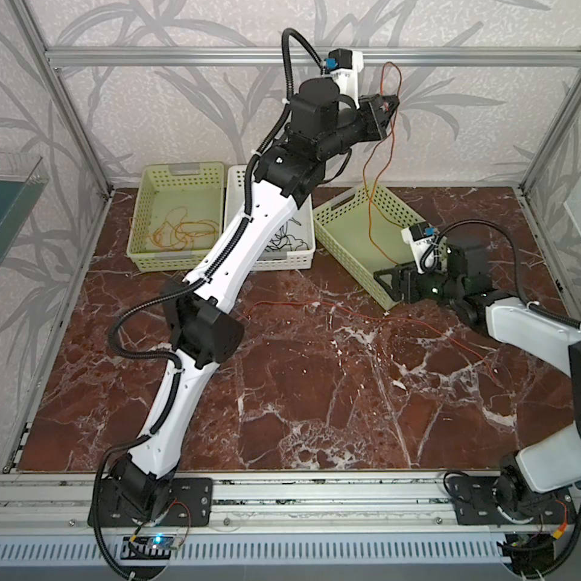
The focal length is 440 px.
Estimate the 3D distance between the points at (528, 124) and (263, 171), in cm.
83.9
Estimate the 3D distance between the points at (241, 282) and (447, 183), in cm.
87.5
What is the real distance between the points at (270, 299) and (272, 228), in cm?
43.2
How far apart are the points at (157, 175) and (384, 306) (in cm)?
67.6
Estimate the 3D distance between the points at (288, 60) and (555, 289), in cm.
85.0
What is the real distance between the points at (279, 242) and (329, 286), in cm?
17.1
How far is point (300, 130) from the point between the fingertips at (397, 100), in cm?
22.8
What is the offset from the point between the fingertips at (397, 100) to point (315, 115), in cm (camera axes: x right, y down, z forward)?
-14.6, 6.6, -16.3
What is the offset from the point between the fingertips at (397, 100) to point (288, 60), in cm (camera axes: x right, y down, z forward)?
-18.2, -0.8, -16.3
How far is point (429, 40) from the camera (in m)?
0.964
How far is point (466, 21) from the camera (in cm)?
93.4
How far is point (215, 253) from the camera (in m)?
0.588
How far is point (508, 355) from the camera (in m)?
0.928
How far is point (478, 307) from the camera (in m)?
0.683
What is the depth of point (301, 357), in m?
0.928
